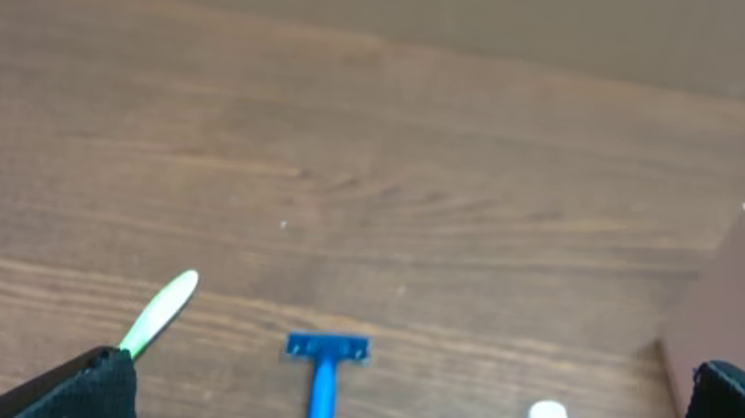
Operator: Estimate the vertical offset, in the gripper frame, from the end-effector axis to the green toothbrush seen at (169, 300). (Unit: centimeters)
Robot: 11.7 down
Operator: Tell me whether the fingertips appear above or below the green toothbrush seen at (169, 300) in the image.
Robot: Below
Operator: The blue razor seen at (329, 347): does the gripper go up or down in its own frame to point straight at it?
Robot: down
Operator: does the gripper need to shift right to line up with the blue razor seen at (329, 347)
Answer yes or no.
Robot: No
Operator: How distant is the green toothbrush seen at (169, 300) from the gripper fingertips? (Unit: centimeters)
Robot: 23.9
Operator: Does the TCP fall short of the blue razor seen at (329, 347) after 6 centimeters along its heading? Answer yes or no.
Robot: Yes
